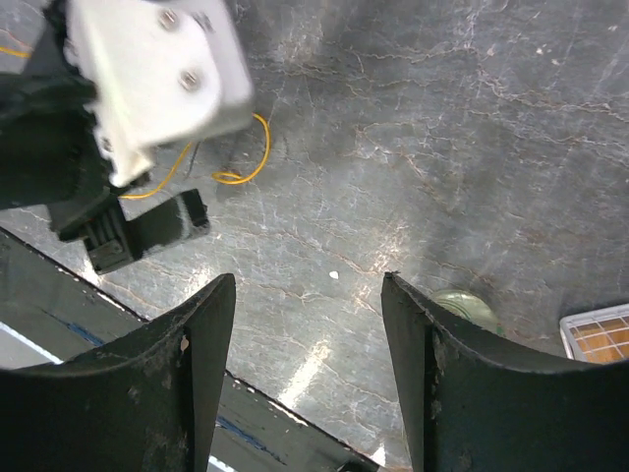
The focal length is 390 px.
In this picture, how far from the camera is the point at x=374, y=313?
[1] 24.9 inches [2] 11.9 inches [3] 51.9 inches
2
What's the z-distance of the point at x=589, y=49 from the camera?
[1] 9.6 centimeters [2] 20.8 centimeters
2
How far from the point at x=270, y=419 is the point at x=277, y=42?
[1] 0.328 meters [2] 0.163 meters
1
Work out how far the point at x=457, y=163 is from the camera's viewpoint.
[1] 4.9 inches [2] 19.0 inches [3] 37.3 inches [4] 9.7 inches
4
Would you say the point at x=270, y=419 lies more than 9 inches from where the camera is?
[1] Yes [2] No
1
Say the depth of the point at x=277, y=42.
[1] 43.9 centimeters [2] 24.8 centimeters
2
